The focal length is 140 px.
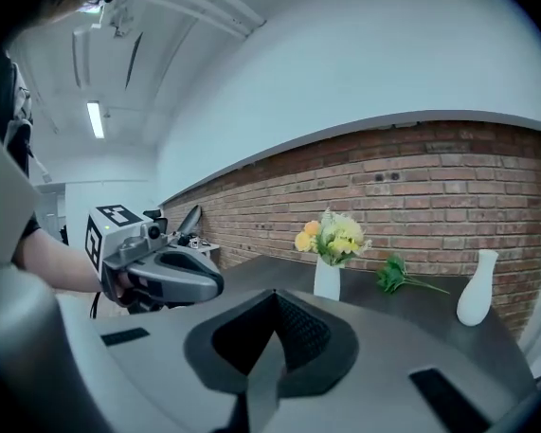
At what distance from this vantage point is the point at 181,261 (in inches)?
6.82

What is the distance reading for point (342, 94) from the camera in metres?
0.479

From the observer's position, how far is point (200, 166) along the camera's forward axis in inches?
51.91

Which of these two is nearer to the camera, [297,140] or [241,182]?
[297,140]

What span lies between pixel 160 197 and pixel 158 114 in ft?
5.733

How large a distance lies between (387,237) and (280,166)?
0.713 metres

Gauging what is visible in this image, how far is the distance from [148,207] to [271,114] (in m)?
3.961

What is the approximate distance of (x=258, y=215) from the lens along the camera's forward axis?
104.0cm

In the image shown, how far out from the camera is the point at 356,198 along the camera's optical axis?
61.8cm

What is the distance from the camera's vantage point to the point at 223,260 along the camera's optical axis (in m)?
1.419

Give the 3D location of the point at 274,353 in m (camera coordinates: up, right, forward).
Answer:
(-0.332, 0.007, 0.264)

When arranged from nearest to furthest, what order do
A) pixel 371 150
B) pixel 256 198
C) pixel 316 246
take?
pixel 316 246
pixel 371 150
pixel 256 198

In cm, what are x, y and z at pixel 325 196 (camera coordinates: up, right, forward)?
(10.6, 28.8, 71.8)

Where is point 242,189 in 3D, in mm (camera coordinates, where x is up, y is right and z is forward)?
(223, -230, 1138)

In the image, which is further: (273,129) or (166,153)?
(166,153)

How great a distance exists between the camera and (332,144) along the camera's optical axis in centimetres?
66.5

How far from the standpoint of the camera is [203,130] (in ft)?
4.155

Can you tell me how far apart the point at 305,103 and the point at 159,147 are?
3817 mm

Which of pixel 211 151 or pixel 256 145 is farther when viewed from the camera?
pixel 211 151

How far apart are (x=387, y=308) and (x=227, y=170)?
4.078 feet

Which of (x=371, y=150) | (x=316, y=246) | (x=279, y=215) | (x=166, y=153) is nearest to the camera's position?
(x=316, y=246)

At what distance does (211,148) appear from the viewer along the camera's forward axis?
1164 millimetres

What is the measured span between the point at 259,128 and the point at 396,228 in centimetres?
90.8
